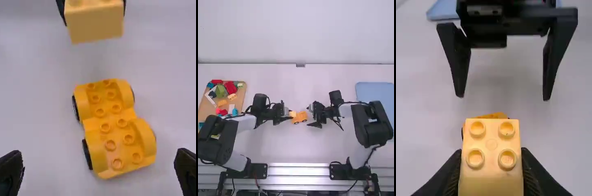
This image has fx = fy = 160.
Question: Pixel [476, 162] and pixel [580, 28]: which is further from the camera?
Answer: pixel [580, 28]

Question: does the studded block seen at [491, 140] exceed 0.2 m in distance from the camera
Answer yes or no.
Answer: no

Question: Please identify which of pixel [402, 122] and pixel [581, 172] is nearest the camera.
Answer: pixel [581, 172]

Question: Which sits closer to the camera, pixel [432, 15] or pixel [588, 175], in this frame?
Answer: pixel [588, 175]

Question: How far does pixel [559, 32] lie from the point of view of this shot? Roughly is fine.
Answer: 0.15 m

